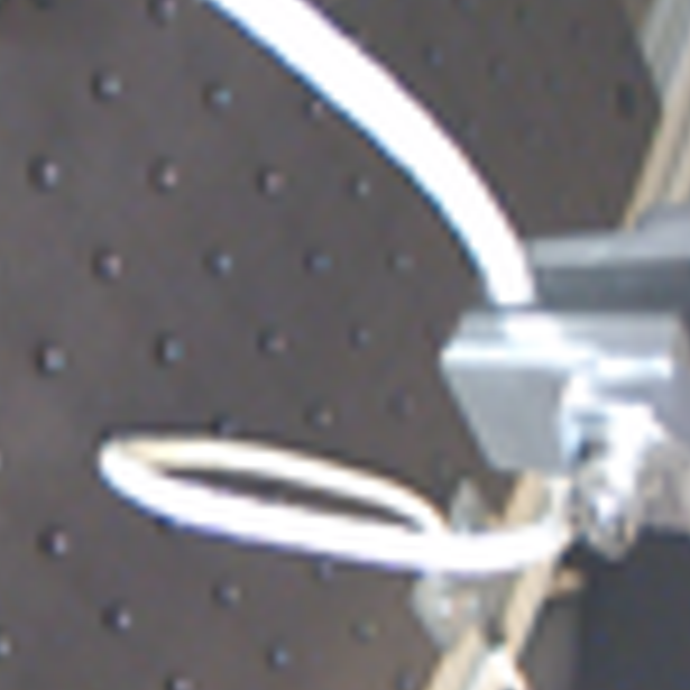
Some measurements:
So how far away from us is the point at <427, 657> in this picture in centimetres? Tell me briefly. -> 33 cm, roughly.
what is distance of the point at <391, 207> to the camera
I need it in centimetres. Tell me briefly. -> The point at <391, 207> sits about 31 cm away.
Now determine: the point at <225, 464> or the point at <501, 197>, which is farther from the camera? Tell me briefly. -> The point at <501, 197> is further.
The point at <280, 547> and the point at <13, 391>: which of them is farther from the lens? Tell me briefly. -> the point at <280, 547>
